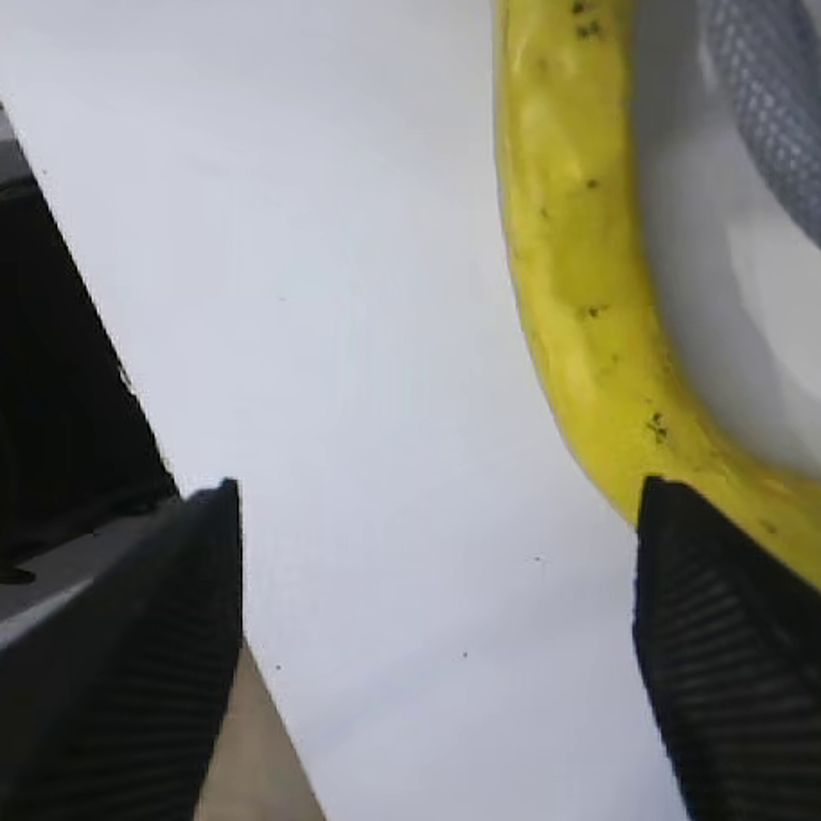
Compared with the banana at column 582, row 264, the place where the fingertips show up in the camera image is lower.
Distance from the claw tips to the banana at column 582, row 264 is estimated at 10.0 centimeters.
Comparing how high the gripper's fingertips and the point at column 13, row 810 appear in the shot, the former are higher.
